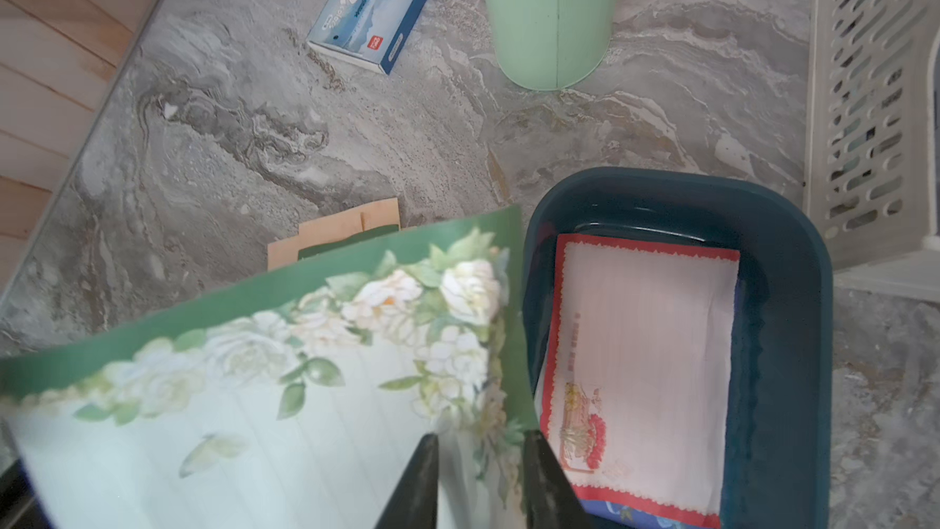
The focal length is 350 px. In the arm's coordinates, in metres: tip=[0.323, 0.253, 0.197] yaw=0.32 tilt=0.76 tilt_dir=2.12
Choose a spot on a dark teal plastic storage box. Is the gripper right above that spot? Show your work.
Dark teal plastic storage box: at (780, 377)
Going straight down, the gripper lands at: (539, 391)
Offset right in the picture: about 0.144 m
Offset up in the picture: about 0.014 m
Picture right, in the arm's axes = (cos(yaw), sin(yaw)) = (cos(0.32), sin(0.32)) = (0.949, 0.315)
Picture up, in the arm's axes = (-sin(yaw), cos(yaw)) = (-0.315, 0.949)
Move = offset right * picture right + offset up * picture up = 0.144 * (0.949, 0.315) + 0.014 * (-0.315, 0.949) = (0.132, 0.059) m
New position = tip + move = (0.323, 0.253) + (0.132, 0.059) = (0.455, 0.312) m
Distance to move = sqrt(0.132^2 + 0.059^2) = 0.145 m
Lined up (within 0.02 m)? 0.145 >= 0.02, so no
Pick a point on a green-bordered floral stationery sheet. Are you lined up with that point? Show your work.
Green-bordered floral stationery sheet: at (247, 433)
Going straight down, the gripper lands at: (539, 391)
Offset right in the picture: about -0.064 m
Offset up in the picture: about 0.004 m
Picture right, in the arm's axes = (cos(yaw), sin(yaw)) = (cos(0.32), sin(0.32)) = (0.949, 0.315)
Picture up, in the arm's axes = (-sin(yaw), cos(yaw)) = (-0.315, 0.949)
Move = offset right * picture right + offset up * picture up = -0.064 * (0.949, 0.315) + 0.004 * (-0.315, 0.949) = (-0.062, -0.016) m
New position = tip + move = (0.323, 0.253) + (-0.062, -0.016) = (0.261, 0.237) m
Distance to move = sqrt((-0.062)^2 + (-0.016)^2) = 0.064 m
Lined up (within 0.02 m)? 0.064 >= 0.02, so no
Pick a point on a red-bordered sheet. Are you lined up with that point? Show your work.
Red-bordered sheet: at (645, 344)
Going straight down, the gripper lands at: (539, 391)
Offset right in the picture: about 0.079 m
Offset up in the picture: about 0.032 m
Picture right, in the arm's axes = (cos(yaw), sin(yaw)) = (cos(0.32), sin(0.32)) = (0.949, 0.315)
Picture up, in the arm's axes = (-sin(yaw), cos(yaw)) = (-0.315, 0.949)
Move = offset right * picture right + offset up * picture up = 0.079 * (0.949, 0.315) + 0.032 * (-0.315, 0.949) = (0.065, 0.055) m
New position = tip + move = (0.323, 0.253) + (0.065, 0.055) = (0.388, 0.308) m
Distance to move = sqrt(0.065^2 + 0.055^2) = 0.085 m
Lined up (within 0.02 m)? 0.085 >= 0.02, so no
